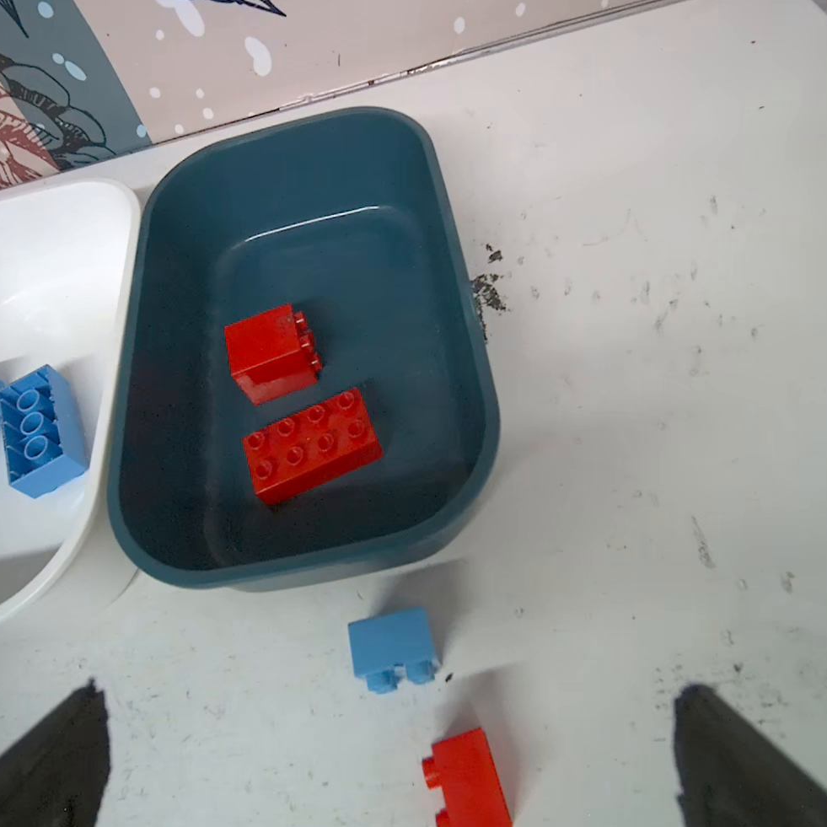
**Robot gripper question: is the red lego at x=319, y=444 within 8 cm of the fingertips in a straight line? (Y/N)**
N

**To place the red lego at x=319, y=444 at the dark teal plastic tub at x=307, y=212, would a person move it down or up in the picture?**
up

**Left or right: which lateral move takes the gripper toward the dark teal plastic tub at x=307, y=212?**
left

